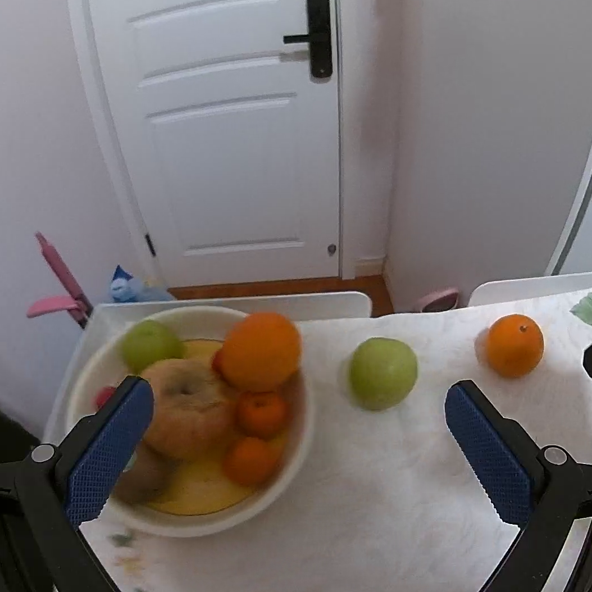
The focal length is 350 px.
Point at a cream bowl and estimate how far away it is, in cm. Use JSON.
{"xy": [298, 444], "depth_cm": 21.1}
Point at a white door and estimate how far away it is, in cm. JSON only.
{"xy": [219, 106], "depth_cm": 95.1}
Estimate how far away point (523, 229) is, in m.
0.452
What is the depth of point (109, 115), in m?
0.912
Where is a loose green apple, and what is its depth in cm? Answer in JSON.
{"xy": [382, 373], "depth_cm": 23.5}
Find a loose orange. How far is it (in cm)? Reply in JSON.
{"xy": [515, 345], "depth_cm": 24.5}
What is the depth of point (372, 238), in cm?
133.5
